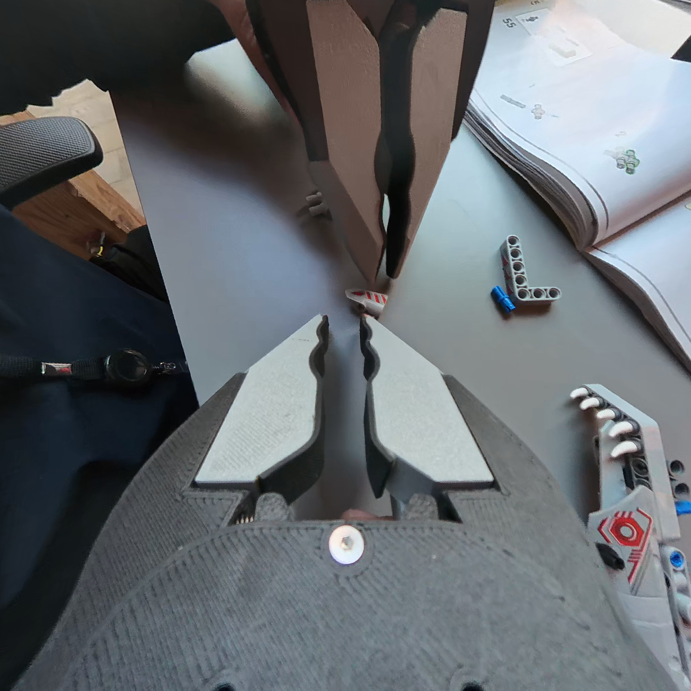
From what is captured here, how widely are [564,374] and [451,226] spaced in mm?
102

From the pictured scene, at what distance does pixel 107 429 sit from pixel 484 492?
23.7cm

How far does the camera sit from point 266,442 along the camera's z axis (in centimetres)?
7.2

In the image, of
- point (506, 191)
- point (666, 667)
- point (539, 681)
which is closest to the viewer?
point (539, 681)

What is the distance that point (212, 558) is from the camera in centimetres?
4.8

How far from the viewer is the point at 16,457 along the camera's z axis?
0.158 metres

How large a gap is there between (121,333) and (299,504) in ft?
0.677

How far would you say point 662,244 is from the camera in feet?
0.510

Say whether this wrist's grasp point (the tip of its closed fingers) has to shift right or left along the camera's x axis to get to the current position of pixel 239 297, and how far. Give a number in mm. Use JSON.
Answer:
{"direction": "left", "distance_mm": 60}

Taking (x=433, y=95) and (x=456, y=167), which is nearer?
(x=433, y=95)

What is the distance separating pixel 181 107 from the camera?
0.667ft

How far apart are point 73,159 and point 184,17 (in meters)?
0.228

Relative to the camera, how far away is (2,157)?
11.64 inches

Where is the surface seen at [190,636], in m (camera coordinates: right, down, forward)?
(-0.021, 0.040, 0.040)

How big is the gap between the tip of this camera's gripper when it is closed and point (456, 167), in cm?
12.5

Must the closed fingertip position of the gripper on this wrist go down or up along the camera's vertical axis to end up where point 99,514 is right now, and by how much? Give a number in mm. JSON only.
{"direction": "down", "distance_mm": 124}

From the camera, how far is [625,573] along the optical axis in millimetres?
109

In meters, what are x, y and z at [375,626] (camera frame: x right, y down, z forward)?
(0.004, 0.040, 0.041)

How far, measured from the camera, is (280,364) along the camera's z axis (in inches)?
3.91

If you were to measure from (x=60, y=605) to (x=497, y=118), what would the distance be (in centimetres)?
39.4

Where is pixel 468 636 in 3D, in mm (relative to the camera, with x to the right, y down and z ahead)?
(17, 40, 40)

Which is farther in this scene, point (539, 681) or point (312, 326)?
point (312, 326)

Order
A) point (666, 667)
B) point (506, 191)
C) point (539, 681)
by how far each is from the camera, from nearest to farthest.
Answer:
point (539, 681) < point (666, 667) < point (506, 191)

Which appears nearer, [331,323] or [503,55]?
[331,323]

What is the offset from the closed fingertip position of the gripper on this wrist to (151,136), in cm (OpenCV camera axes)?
(-13.2, -12.8, 4.5)

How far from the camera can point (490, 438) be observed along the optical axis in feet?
0.243
